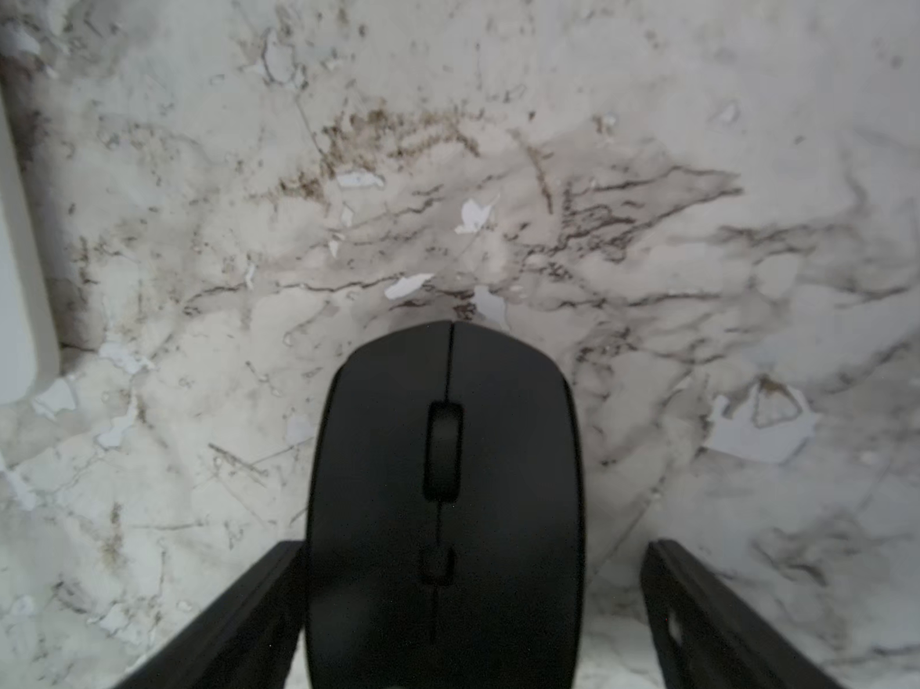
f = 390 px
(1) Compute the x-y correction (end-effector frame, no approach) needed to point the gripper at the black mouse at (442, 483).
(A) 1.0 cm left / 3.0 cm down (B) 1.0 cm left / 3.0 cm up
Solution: (B) 1.0 cm left / 3.0 cm up
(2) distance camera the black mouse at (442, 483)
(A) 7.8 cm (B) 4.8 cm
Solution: (A) 7.8 cm
